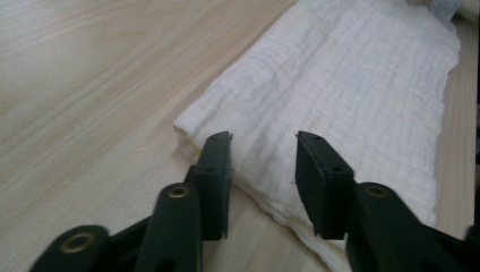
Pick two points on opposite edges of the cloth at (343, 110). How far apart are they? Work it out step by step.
Real span ~ 14.7 cm
Opposite edges: (255, 43), (436, 181)
Apparent span = sqrt((436 - 255)**2 + (181 - 43)**2) = 228 px
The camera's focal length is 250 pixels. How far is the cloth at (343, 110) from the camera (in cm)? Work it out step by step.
Distance from the camera = focal length * real span / apparent span = 250 * 14.7 / 228 = 16.1 cm
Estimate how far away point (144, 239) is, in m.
0.053
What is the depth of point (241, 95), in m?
0.117
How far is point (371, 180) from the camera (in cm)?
12.8
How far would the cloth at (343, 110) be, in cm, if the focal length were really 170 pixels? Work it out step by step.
Distance from the camera = focal length * real span / apparent span = 170 * 14.7 / 228 = 11.0 cm
